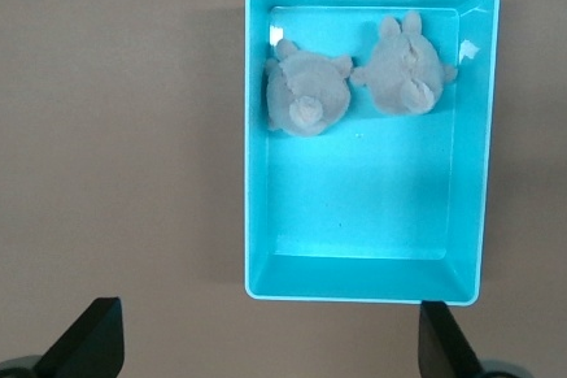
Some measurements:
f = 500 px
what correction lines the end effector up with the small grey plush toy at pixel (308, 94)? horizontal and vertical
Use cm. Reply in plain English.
Pointing the fingers straight at the small grey plush toy at pixel (308, 94) calls for a shift of 1.5cm right and 7.7cm up.

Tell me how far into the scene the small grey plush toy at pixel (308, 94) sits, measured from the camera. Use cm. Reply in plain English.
The camera is separated from the small grey plush toy at pixel (308, 94) by 51.6cm.

